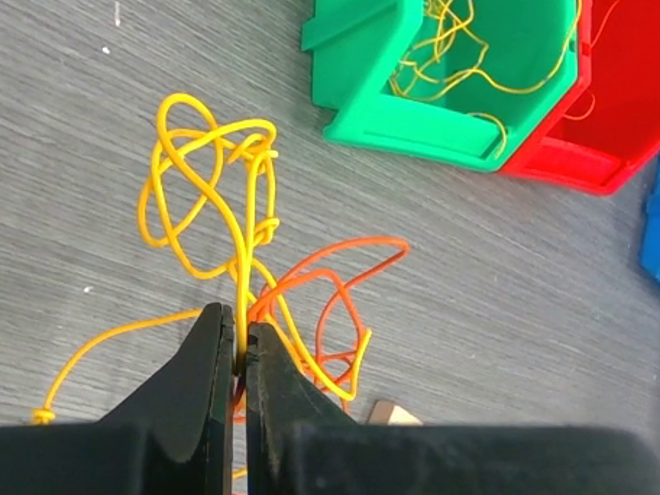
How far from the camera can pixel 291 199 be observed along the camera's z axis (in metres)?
0.315

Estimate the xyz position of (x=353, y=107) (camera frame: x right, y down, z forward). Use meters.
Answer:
(0.010, -0.063, 0.285)

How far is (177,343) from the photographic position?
0.270 metres

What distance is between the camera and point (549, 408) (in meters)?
0.438

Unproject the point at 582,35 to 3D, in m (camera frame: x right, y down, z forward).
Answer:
(0.127, -0.108, 0.336)

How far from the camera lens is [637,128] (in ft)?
1.388

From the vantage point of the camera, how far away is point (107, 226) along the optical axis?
0.832ft

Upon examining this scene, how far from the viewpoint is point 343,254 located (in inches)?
13.11

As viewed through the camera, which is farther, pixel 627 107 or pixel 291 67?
pixel 627 107

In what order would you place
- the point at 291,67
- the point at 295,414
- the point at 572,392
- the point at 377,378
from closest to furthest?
the point at 295,414
the point at 291,67
the point at 377,378
the point at 572,392

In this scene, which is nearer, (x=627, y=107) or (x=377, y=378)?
(x=377, y=378)

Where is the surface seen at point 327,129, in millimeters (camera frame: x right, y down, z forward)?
(-2, -55, 297)

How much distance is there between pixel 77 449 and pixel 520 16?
364 mm

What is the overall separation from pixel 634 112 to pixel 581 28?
0.380ft

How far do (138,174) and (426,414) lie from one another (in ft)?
0.698

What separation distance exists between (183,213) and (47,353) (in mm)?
84

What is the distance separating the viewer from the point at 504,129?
0.344m

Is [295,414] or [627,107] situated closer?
[295,414]

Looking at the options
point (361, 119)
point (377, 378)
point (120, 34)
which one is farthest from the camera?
point (377, 378)

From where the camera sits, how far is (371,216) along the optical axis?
1.140 feet

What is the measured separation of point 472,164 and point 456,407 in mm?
143

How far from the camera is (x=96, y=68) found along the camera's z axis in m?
0.254

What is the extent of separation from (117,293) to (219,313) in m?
0.132
